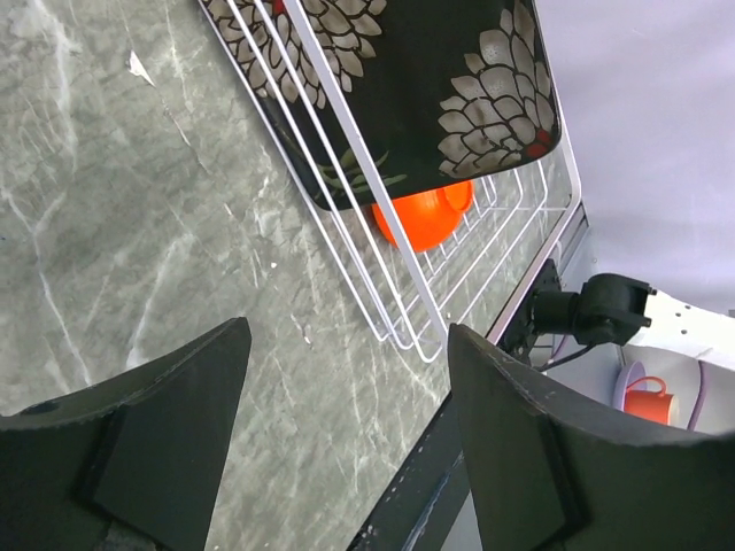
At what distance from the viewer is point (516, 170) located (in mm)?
651

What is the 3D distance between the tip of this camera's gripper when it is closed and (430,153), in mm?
163

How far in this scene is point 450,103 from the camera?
0.254 meters

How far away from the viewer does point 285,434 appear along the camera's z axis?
36.3 centimetres

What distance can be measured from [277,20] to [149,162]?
0.402 ft

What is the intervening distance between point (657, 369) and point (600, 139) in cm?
59.1

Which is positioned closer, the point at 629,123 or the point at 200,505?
the point at 200,505

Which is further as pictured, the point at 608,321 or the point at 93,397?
the point at 608,321

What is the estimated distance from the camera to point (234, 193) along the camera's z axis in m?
0.333

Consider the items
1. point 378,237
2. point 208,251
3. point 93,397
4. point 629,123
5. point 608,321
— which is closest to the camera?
point 93,397

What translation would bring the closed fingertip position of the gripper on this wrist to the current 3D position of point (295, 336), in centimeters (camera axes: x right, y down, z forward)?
(-5.2, 3.1, 22.2)

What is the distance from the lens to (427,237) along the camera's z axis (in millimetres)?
408

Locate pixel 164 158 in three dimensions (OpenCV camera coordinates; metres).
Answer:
(-0.134, -0.079, 0.297)

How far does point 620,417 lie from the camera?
0.246 feet

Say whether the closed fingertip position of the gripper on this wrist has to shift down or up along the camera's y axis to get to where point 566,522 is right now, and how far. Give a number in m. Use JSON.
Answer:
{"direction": "down", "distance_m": 0.018}

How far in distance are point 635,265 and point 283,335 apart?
2.494 ft

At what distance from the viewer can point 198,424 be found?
4.17 inches

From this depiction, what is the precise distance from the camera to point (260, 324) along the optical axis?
0.347 m

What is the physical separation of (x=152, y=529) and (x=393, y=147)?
0.251m

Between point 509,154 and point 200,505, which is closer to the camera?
point 200,505

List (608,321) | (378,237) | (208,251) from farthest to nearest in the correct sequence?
(608,321) → (378,237) → (208,251)

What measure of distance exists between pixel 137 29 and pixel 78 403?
29.2 cm

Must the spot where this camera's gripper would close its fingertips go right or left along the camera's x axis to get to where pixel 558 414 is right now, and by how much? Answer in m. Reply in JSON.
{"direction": "right", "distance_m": 0.038}

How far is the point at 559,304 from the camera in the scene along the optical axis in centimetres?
61.9

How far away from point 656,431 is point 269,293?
0.313 m

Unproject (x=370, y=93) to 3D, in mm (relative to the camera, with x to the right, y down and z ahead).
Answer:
(3, -116, 280)

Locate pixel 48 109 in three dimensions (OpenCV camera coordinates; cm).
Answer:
(-17.9, -9.5, 25.1)
